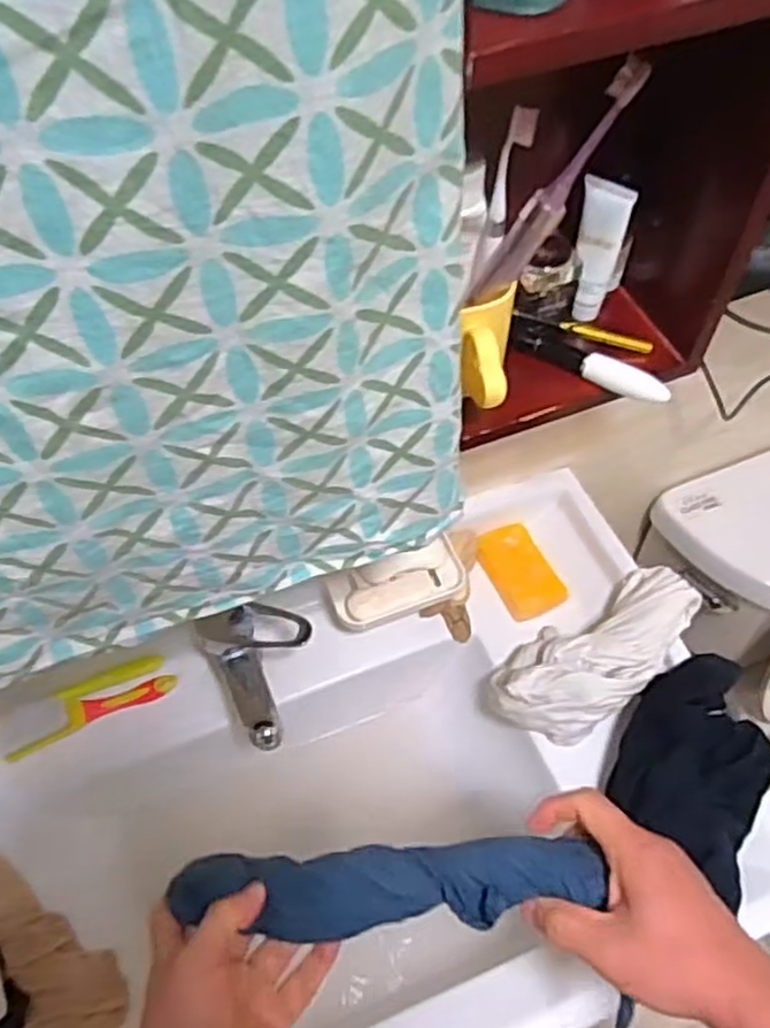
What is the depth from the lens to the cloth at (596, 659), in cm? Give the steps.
Edge pixels: (508, 722), (691, 585)
Actual span across the view ~ 22.3 cm
Span in pixels = sqrt((691 - 508)**2 + (722 - 585)**2) = 229 px
Focal length ~ 800 px
Depth = focal length * actual span / span in pixels = 800 * 22.3 / 229 = 77.9 cm
